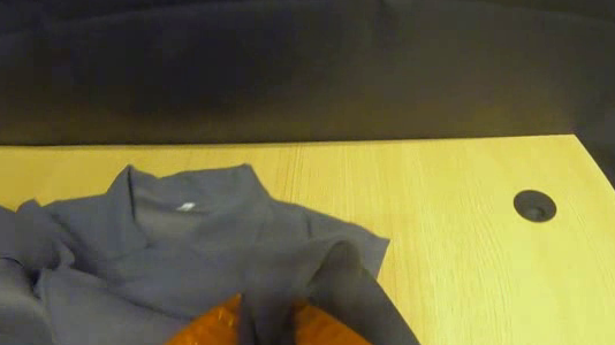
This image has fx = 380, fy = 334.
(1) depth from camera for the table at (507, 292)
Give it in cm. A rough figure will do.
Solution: 31 cm.
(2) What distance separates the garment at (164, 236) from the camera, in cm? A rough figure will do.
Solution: 38 cm.
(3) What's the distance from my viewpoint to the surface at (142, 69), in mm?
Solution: 369 mm.
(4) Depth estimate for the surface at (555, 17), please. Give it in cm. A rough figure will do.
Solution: 29 cm.
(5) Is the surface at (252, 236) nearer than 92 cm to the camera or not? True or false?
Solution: True.
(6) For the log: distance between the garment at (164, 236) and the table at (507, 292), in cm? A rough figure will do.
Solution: 37 cm.
